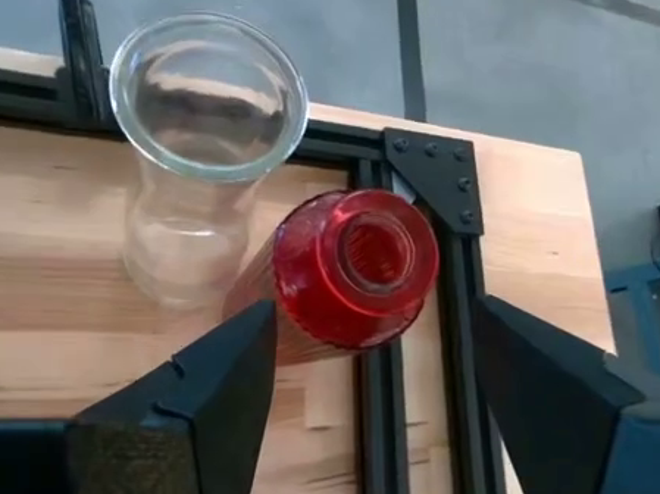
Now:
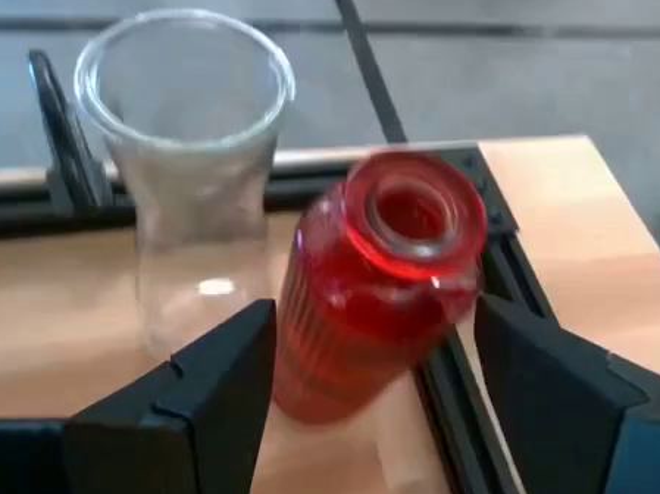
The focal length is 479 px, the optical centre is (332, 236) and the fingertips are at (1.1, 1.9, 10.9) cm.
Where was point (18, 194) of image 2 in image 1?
[25, 85]
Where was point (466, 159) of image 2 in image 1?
[458, 156]
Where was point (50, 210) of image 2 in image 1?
[55, 111]
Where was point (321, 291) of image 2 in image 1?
[281, 280]
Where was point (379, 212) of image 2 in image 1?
[349, 246]
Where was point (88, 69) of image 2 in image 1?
[128, 58]
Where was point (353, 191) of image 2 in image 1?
[333, 222]
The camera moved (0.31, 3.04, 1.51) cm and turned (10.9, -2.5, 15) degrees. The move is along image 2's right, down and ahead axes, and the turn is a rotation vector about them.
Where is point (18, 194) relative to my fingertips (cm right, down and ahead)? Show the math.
Same point in image 1: (25, 85)
Lens distortion: small
Corrected for the turn = (25, 85) rotated by (-10.9, 2.5, -15) degrees = (45, 259)
Parallax in y = 259 − 194 = 65 px
Pixels from centre = 259 − 236 = 23 px
Depth = (focal length × move down − pixels from centre × move ahead) / parallax = (479 × 3.04 − 23 × 1.51) / 65 = (1456.16 − 34.73) / 65 = 1421.43 / 65 = 21.9 cm
Right of the camera ≈ -14.5 cm
Down from the camera ≈ -1.9 cm
Offset = (right, down, depth) − fingertips = (-14.5, -1.9, 21.9) − (1.1, 1.9, 10.9) = (-15.6, -3.8, 11.0) cm
Is that point where the fingertips would close? no
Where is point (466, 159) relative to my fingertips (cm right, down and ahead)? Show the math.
Same point in image 1: (458, 156)
Lens distortion: small
Corrected for the turn = (458, 156) rotated by (-10.9, 2.5, -15) degrees = (465, 214)
Parallax in y = 214 − 159 = 55 px
Pixels from centre = 214 − 236 = -22 px
Depth = (focal length × move down − pixels from centre × move ahead) / parallax = (479 × 3.04 − (-22) × 1.51) / 55 = (1456.16 − (-33.22)) / 55 = 1489.38 / 55 = 27.1 cm
Right of the camera = (x − centre x) × depth / focal length = (466 − 332) × 27.1 / 479 = 7.6 cm
Down from the camera = (y − centre y) × depth / focal length = (159 − 236) × 27.1 / 479 = -4.4 cm
Offset = (right, down, depth) − fingertips = (7.6, -4.4, 27.1) − (1.1, 1.9, 10.9) = (6.5, -6.3, 16.2) cm
Is that point where the fingertips would close? no
